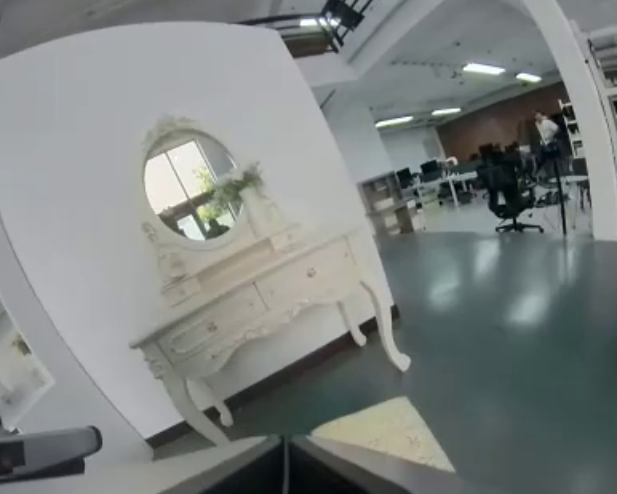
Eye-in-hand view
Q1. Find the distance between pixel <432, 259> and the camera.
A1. 204.4 centimeters

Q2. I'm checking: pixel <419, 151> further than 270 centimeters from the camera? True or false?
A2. true

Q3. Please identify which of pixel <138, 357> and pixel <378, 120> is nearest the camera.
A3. pixel <138, 357>

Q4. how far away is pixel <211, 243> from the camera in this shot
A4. 110.7 centimeters

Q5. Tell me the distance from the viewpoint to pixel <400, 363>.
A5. 99.4 centimeters

